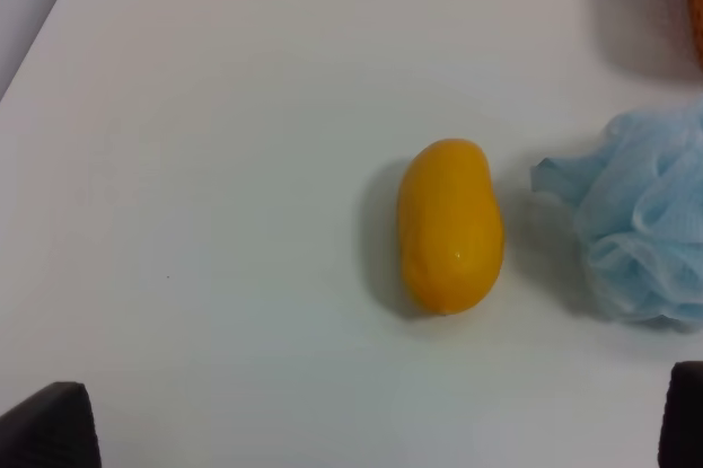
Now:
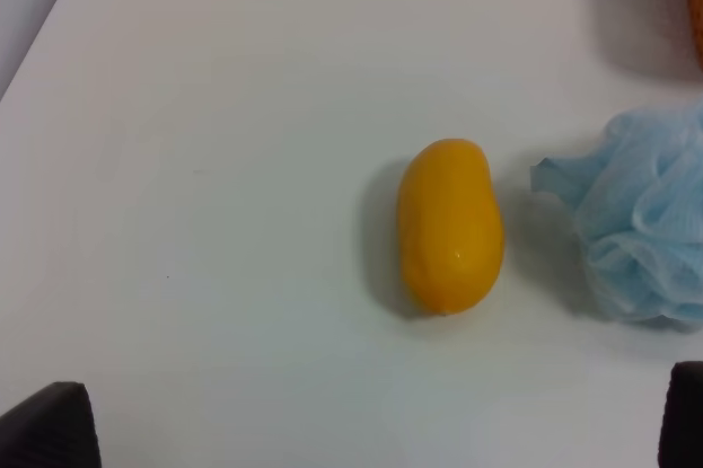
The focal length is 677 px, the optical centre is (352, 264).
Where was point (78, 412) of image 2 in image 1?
on the gripper
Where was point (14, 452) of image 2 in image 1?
on the gripper
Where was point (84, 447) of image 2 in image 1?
on the gripper
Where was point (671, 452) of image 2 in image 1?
on the gripper
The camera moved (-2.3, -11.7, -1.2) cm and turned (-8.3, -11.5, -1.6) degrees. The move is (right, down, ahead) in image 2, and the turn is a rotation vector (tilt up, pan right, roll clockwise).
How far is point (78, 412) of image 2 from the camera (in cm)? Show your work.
In image 1: it moves with the camera, so can't triangulate
Estimated depth ≈ 11.3 cm
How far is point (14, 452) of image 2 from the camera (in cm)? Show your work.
In image 1: it moves with the camera, so can't triangulate
Estimated depth ≈ 9.5 cm
